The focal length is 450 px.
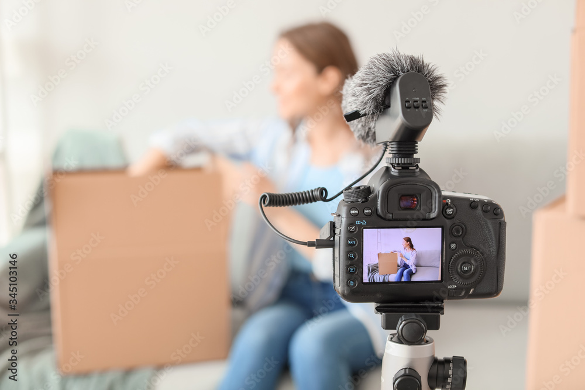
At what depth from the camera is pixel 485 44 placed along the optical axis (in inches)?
52.2

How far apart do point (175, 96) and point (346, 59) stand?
2.18 feet

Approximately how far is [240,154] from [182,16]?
0.53 m

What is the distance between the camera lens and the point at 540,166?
47.6 inches

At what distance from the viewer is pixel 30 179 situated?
1592mm

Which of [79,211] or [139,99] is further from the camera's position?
[139,99]

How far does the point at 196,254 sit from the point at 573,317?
876 mm

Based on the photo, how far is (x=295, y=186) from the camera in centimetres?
133

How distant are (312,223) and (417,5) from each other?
731 millimetres

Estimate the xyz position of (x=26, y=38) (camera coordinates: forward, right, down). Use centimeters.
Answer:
(157, -93, -55)

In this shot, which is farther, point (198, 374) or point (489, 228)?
point (198, 374)

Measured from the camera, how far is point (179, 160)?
4.55 ft

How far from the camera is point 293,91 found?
1.30m

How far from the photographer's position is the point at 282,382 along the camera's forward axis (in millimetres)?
1099

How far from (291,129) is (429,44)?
491 mm

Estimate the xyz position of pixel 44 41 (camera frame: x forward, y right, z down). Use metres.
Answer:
(1.58, -0.88, -0.54)

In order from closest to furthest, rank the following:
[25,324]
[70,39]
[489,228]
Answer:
[489,228], [25,324], [70,39]

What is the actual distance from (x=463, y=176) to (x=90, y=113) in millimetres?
1289

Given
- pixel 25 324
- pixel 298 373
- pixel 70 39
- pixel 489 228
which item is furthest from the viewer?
pixel 70 39

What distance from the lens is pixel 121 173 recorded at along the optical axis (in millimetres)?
1146

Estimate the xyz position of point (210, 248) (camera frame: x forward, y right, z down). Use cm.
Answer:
(119, -22, 14)

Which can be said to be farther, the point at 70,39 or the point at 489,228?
the point at 70,39

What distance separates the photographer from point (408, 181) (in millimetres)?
494
